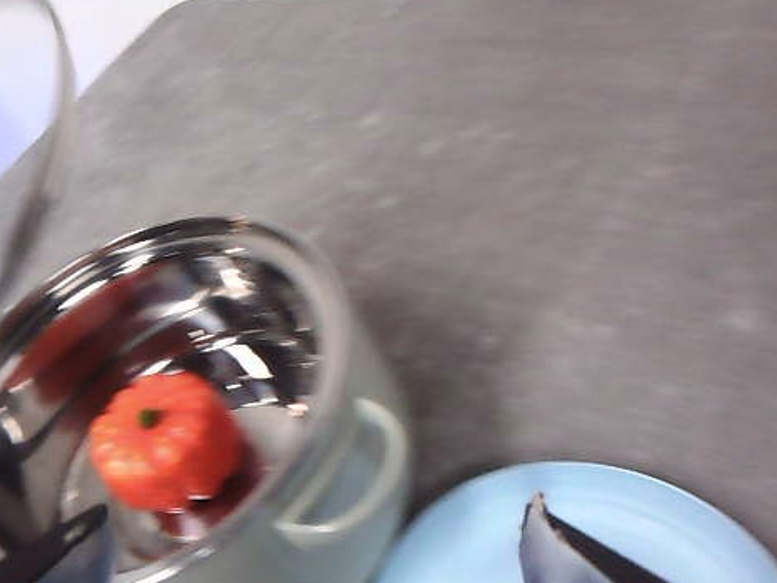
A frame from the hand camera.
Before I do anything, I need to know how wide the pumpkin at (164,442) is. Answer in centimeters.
The pumpkin at (164,442): about 7.6 cm.
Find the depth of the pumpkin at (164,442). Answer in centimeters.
About 38.8 cm from the camera.
